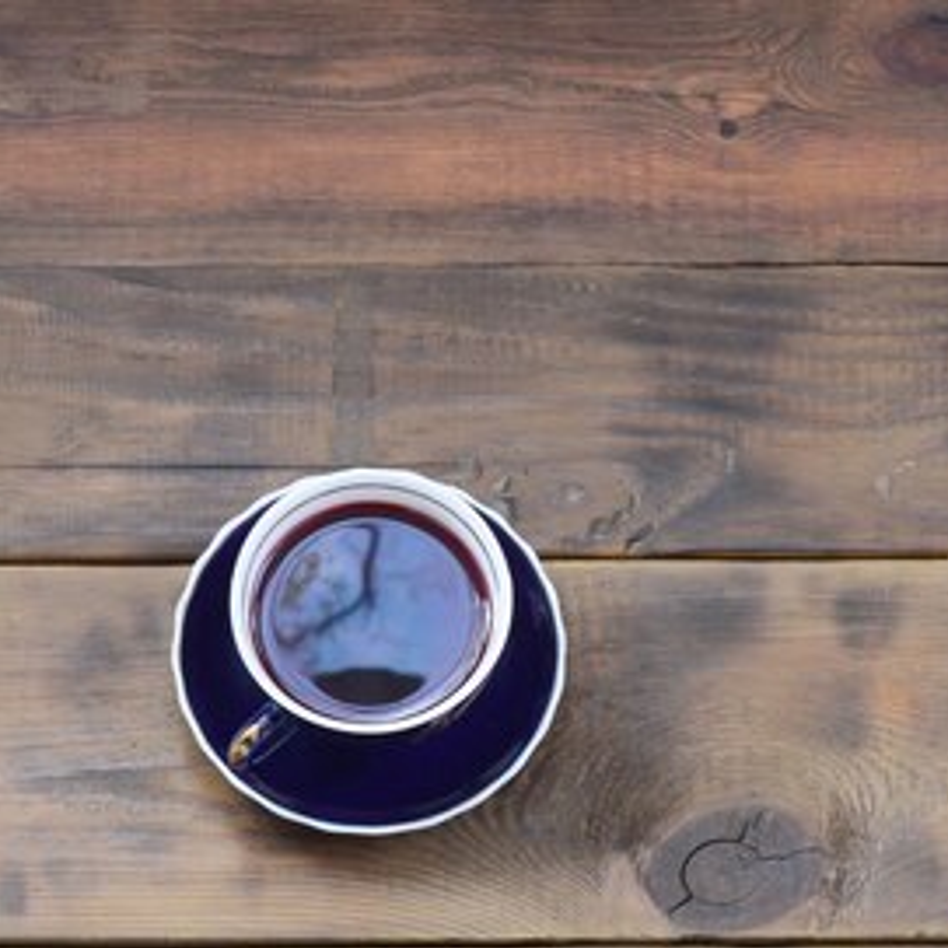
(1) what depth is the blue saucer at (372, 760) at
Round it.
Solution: 134 cm.
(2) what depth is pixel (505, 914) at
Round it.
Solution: 140 cm.
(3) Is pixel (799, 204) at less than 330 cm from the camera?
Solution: Yep.
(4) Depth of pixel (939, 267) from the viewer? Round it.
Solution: 145 cm.
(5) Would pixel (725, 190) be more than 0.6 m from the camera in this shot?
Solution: Yep.
